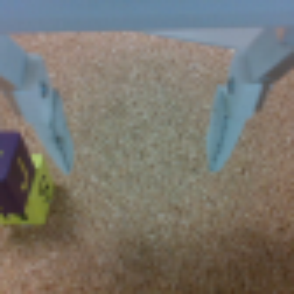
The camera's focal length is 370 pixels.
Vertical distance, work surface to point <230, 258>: 0.0 in
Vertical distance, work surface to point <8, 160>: 2.8 in
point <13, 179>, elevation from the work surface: 2.4 in
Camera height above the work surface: 9.1 in
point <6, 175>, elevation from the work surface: 2.7 in
